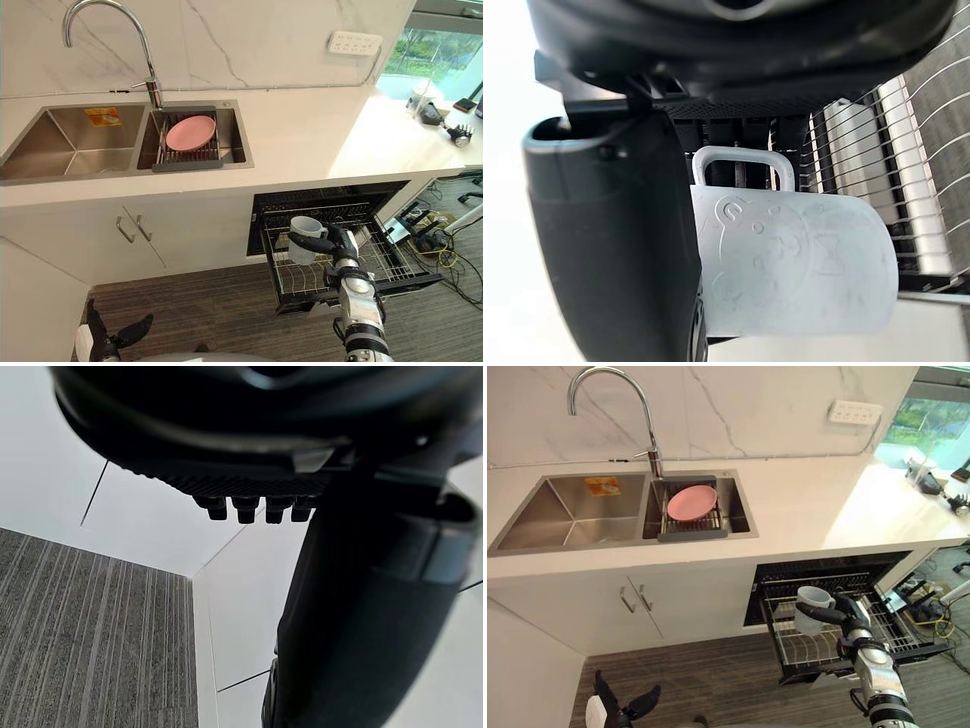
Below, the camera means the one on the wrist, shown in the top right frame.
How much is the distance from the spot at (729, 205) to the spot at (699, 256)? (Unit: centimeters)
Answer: Approximately 3cm
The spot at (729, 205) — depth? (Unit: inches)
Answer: Approximately 4in
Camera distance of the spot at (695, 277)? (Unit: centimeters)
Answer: Approximately 7cm
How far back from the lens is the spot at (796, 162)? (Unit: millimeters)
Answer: Approximately 137mm
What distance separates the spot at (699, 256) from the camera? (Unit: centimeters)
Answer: Approximately 8cm
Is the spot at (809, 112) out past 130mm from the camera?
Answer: No
